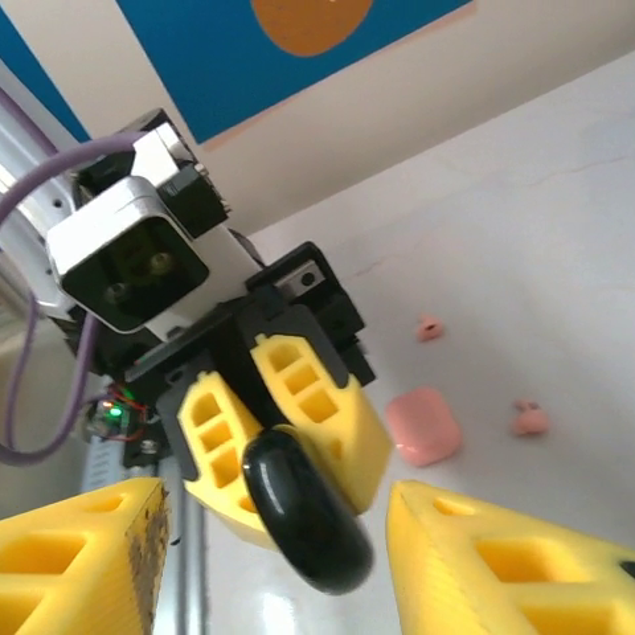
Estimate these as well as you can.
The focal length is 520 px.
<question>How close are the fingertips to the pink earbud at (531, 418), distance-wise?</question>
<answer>roughly 30.6cm</answer>
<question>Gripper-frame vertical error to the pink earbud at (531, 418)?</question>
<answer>down: 14.3cm</answer>
